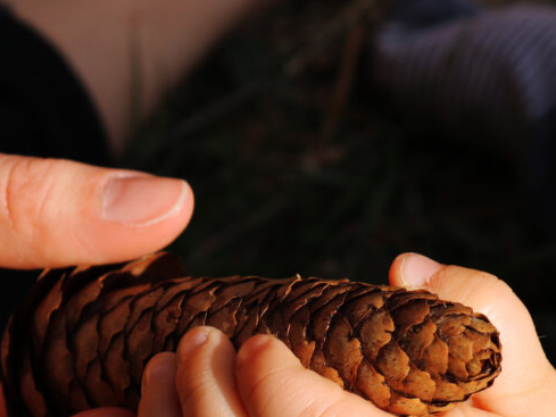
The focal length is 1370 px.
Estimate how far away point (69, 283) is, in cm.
27.5
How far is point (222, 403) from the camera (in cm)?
23.3
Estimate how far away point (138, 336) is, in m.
0.258
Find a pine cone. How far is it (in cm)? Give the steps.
Location: (306, 316)
Opposite edges: (6, 333), (498, 340)
Apparent size = √((498 − 6)² + (340 − 333)²) = 492 px
Actual size ≈ 9.0 cm
Depth = focal length × actual size ÷ apparent size = 1370 × 9.0 ÷ 492 = 25.1 cm
